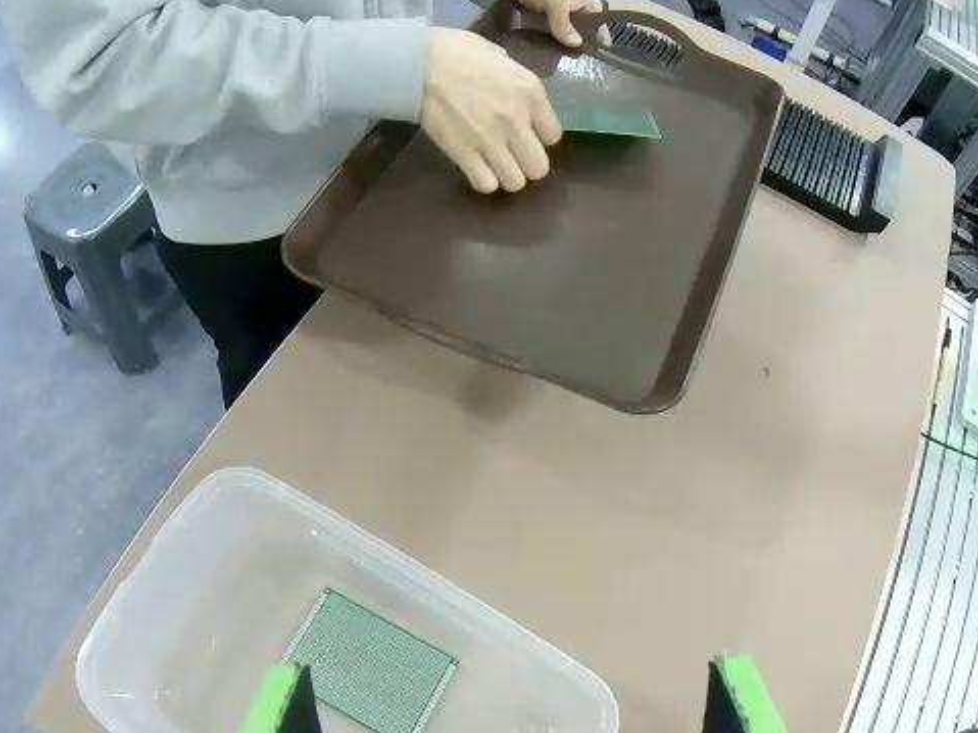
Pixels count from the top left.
The overall length of the thin green square board at x=376, y=672 works out to twelve centimetres.
Taking depth into account, the tray at x=580, y=280 and the thin green square board at x=376, y=672 are thirty-three centimetres apart.
Along the camera's viewing axis, the tray is fifty-one centimetres out.
